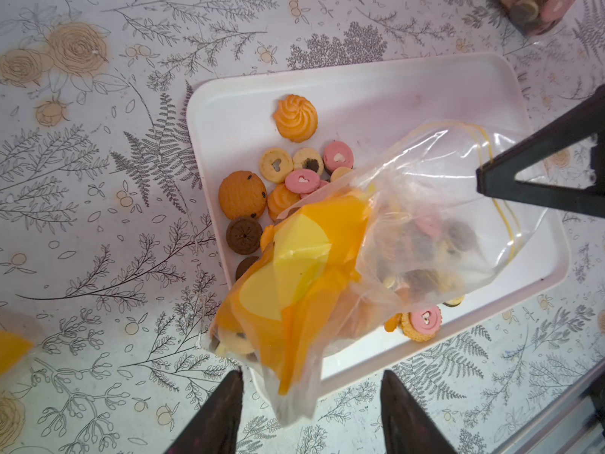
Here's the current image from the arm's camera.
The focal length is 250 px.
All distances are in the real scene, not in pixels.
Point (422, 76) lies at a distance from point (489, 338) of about 0.279 m.
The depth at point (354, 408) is 0.218 m.
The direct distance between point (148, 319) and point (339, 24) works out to 0.321 m.
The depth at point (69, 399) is 0.185 m.
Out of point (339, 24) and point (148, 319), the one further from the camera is point (339, 24).
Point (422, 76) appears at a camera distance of 0.287 m.
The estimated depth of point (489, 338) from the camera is 0.258 m.
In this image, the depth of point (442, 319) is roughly 0.235 m.
